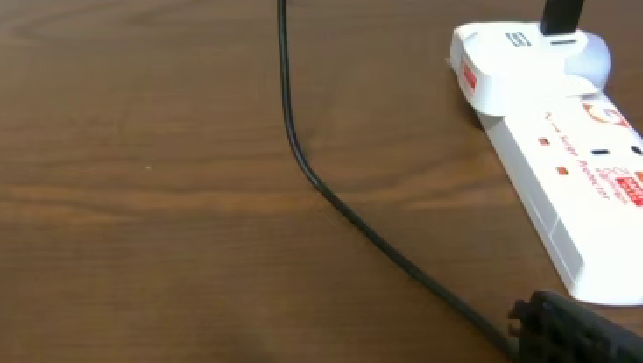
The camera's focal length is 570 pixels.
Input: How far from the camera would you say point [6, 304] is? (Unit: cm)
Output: 26.0
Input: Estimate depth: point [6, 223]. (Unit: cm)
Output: 29.8
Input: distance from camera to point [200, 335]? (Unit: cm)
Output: 24.9
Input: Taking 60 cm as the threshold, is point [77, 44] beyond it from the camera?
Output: No.
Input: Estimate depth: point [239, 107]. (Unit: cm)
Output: 37.5
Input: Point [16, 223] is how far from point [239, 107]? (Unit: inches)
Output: 6.2
